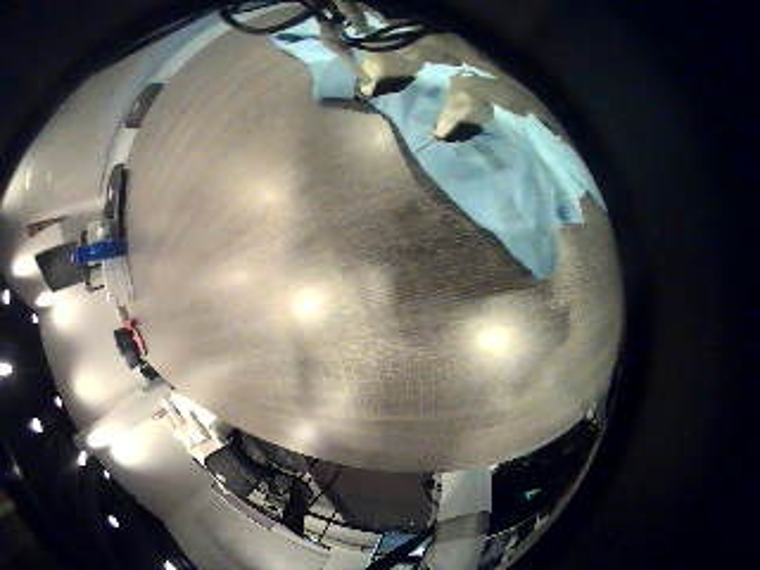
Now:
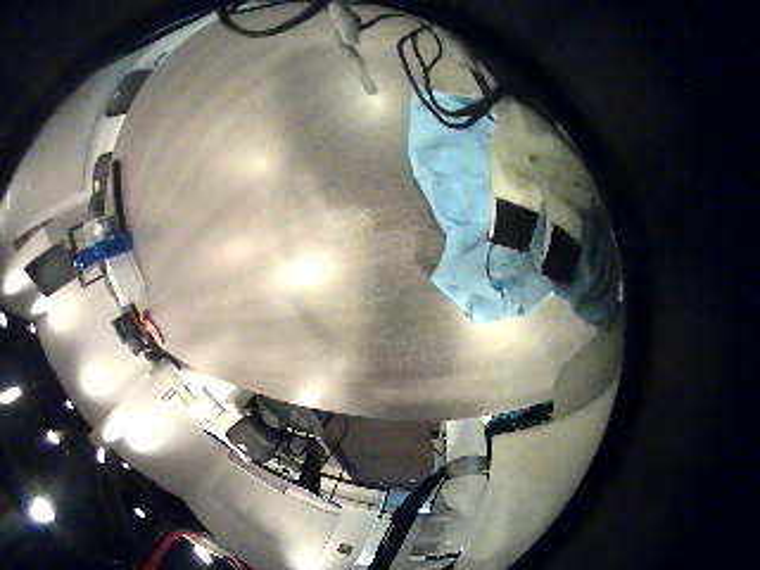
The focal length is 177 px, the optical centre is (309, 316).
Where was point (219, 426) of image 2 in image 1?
[203, 452]
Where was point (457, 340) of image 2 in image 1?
[446, 352]
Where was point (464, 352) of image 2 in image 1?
[460, 373]
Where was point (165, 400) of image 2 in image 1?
[155, 418]
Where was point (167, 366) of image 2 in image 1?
[159, 386]
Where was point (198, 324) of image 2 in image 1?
[166, 332]
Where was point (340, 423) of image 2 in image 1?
[334, 464]
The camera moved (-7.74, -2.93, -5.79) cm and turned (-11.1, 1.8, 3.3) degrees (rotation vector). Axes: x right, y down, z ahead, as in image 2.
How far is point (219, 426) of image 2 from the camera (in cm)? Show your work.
Same point in image 1: (203, 452)
Lens distortion: too large to triangulate
Estimated depth ≈ 172.6 cm
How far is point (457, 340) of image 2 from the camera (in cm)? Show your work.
Same point in image 1: (446, 352)
Lens distortion: too large to triangulate
Estimated depth ≈ 16.8 cm
